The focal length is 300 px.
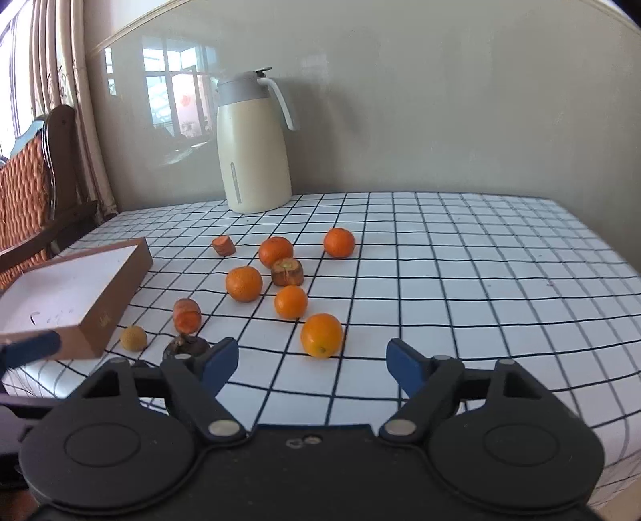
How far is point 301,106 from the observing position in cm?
55.9

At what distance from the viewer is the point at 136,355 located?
24.9 centimetres

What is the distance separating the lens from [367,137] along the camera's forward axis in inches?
22.23

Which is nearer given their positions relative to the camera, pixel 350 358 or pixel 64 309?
pixel 350 358

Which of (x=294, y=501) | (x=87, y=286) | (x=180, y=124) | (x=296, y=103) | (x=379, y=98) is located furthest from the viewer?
(x=180, y=124)

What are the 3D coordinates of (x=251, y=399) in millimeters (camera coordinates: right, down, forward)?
(-46, 93, 203)

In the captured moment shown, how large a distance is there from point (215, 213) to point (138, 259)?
244mm

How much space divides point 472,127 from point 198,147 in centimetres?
62.5

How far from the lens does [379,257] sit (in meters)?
0.36

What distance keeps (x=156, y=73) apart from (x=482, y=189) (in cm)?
83.7

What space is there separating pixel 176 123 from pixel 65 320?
1.792 feet

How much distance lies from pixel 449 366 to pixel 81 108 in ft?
3.38

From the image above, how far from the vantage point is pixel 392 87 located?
0.50 meters

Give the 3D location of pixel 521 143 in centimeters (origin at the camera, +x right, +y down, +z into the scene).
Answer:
(44.2, -27.6, 48.2)

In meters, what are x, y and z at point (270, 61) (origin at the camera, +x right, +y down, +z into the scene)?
(-0.094, -0.449, 0.516)

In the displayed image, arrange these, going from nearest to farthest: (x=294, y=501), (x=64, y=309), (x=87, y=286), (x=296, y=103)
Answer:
(x=294, y=501)
(x=64, y=309)
(x=87, y=286)
(x=296, y=103)

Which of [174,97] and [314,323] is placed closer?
[314,323]

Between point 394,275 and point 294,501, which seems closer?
point 294,501

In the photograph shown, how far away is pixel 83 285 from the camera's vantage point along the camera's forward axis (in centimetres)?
37.8

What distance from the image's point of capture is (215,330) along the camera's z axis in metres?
0.28

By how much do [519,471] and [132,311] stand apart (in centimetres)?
38.5

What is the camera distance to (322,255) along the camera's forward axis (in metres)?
0.38

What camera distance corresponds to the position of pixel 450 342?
0.23 metres
